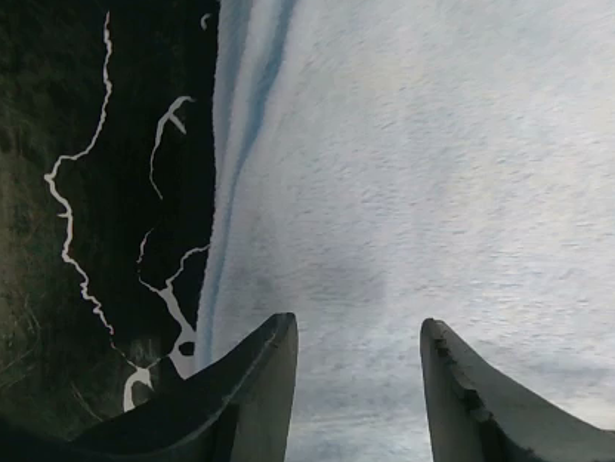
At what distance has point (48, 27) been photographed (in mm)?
141

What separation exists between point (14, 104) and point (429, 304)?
126 millimetres

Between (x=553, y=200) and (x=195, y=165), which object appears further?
(x=553, y=200)

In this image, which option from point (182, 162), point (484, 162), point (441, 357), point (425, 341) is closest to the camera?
point (441, 357)

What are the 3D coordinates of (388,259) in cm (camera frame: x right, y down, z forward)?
(2.5, 0.9, 17.5)

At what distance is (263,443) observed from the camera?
10.1 cm

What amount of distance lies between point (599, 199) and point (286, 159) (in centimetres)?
11.6

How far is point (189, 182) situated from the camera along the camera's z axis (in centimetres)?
16.0

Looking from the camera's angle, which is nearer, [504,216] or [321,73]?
[321,73]

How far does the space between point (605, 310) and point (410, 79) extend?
0.382ft

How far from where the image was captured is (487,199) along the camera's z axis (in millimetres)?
183

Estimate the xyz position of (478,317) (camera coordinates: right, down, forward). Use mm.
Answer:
(57, 29, 187)

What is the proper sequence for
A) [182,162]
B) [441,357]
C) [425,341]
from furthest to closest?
[182,162], [425,341], [441,357]

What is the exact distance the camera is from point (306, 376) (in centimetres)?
17.1

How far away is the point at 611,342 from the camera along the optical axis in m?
0.209

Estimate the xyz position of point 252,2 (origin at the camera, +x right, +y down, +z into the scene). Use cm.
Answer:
(-1.4, -5.8, 15.1)

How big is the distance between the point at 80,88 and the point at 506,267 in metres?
0.136

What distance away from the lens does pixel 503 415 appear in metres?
0.081

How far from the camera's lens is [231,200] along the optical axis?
159mm

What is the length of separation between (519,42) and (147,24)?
0.359ft

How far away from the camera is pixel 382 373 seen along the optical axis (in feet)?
0.584

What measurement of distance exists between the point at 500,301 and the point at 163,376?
110mm

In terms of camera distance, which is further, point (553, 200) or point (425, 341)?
point (553, 200)
